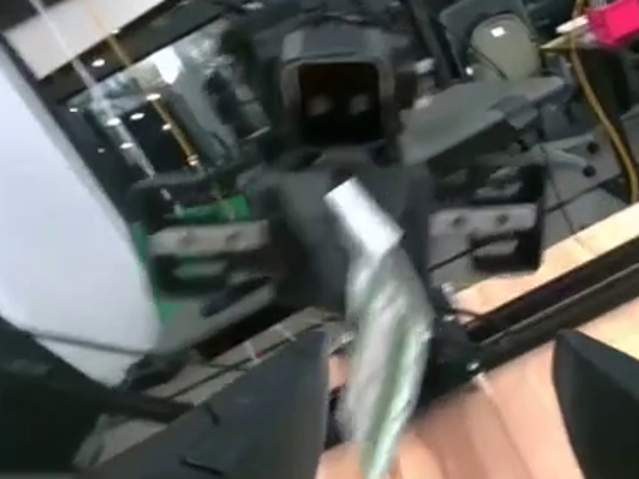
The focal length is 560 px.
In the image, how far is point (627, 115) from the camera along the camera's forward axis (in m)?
3.187

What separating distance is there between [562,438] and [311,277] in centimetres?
29.5

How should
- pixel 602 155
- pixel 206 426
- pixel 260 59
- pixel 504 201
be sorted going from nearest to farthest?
pixel 206 426 < pixel 504 201 < pixel 260 59 < pixel 602 155

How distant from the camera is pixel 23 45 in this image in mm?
3390

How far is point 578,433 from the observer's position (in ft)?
0.287

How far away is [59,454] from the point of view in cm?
56.7

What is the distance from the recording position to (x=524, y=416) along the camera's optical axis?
17.63 inches

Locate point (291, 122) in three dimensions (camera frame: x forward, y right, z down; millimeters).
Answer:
(254, -12, -52)

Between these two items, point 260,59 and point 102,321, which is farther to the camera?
point 102,321

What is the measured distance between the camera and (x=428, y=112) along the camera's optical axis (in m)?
1.117

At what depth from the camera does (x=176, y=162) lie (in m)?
3.627

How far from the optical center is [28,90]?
135.76 inches

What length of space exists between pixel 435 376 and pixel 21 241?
3298mm

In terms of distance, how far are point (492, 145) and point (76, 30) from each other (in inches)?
122.86

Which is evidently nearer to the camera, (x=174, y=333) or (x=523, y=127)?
(x=523, y=127)

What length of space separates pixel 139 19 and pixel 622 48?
2616 millimetres

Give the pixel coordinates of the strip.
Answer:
[387,359]

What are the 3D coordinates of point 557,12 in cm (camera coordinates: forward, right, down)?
(305.2, 136.3, -130.3)
